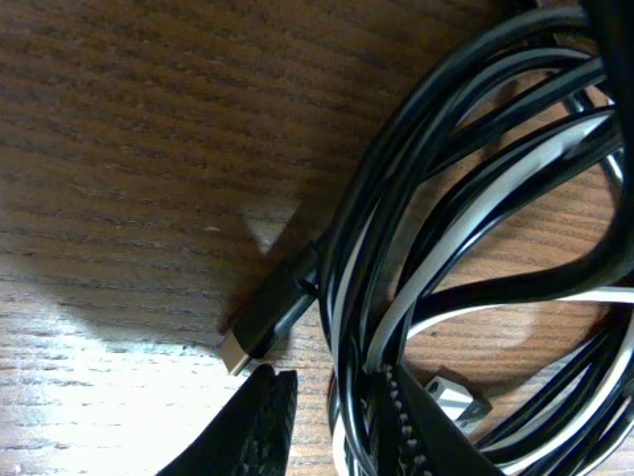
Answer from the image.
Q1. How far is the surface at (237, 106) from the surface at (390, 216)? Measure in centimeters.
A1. 3cm

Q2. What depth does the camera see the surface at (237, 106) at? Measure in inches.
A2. The surface at (237, 106) sits about 3in away.

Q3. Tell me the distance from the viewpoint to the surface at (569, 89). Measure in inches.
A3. Roughly 3in from the viewpoint.

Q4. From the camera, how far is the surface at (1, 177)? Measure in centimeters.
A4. About 7cm from the camera.

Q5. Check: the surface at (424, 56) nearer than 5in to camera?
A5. yes

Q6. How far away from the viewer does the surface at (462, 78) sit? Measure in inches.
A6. About 3in from the camera.

